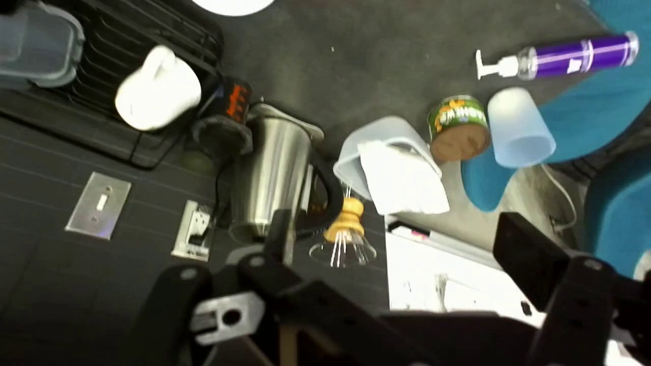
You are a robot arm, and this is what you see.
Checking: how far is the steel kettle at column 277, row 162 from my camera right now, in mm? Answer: Somewhere near 713 millimeters.
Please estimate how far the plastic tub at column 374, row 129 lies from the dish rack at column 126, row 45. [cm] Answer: About 44 centimeters, straight-line.
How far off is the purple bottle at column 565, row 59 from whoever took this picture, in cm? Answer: It's roughly 57 centimeters from the lens.
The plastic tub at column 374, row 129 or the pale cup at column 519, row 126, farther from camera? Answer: The plastic tub, it's more distant.
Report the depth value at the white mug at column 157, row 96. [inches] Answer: It's 23 inches away.
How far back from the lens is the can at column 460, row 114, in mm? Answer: That's 662 millimeters.
